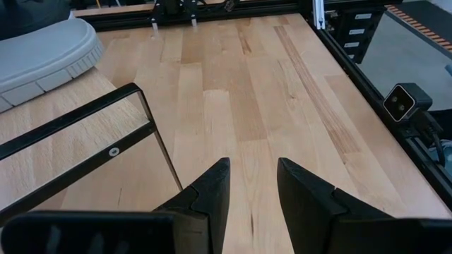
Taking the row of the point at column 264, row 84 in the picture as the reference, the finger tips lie below it.
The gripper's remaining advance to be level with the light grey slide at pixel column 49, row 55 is 11.9 cm.
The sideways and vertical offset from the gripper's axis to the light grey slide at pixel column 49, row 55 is 17.3 cm left and 4.9 cm up.
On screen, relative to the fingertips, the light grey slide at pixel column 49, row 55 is higher.
